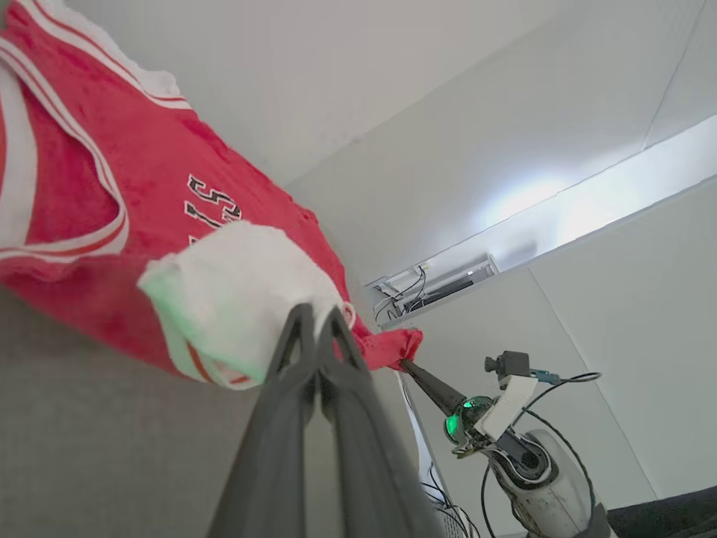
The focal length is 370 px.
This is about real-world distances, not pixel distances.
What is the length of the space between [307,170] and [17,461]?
2.509 feet

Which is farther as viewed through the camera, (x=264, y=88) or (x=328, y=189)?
(x=328, y=189)

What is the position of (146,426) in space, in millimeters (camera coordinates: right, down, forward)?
(-109, 82, 181)

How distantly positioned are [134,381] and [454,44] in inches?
29.55

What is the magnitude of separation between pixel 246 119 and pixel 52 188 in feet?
1.714

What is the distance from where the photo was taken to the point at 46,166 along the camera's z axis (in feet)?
0.605

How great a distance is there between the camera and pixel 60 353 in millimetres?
154

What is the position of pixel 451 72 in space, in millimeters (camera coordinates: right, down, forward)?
(182, -386, 732)

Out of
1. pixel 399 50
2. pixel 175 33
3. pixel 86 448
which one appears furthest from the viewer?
pixel 399 50

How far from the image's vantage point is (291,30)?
541 mm

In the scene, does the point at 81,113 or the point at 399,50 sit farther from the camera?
the point at 399,50

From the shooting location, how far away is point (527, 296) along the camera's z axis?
126.2 cm

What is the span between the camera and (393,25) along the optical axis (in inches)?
23.75

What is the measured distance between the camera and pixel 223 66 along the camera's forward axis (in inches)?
21.53

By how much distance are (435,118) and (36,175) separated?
2.511ft

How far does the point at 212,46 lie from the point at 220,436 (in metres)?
0.541

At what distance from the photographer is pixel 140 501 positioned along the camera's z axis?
6.61 inches

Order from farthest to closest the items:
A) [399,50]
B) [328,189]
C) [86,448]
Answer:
[328,189] → [399,50] → [86,448]

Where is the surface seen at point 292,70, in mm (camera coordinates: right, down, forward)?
(-111, -336, 602)

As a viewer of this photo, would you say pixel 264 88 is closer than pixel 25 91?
No

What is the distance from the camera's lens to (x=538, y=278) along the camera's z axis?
1.273 m

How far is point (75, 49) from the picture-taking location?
246 millimetres

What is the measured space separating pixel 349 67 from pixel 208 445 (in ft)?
2.077
